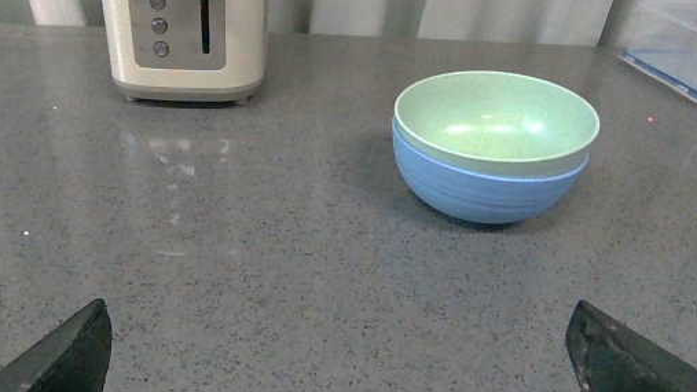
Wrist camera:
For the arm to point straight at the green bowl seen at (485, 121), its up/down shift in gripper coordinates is 94 mm down.
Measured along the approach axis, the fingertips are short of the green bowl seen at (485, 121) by 341 mm.
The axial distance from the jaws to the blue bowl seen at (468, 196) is 232 mm.
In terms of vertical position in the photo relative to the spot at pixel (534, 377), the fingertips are further up.
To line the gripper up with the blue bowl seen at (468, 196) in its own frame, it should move 111 mm right and 103 mm down.
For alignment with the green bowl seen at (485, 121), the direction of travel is right.
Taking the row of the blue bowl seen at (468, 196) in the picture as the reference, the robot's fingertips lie below it.
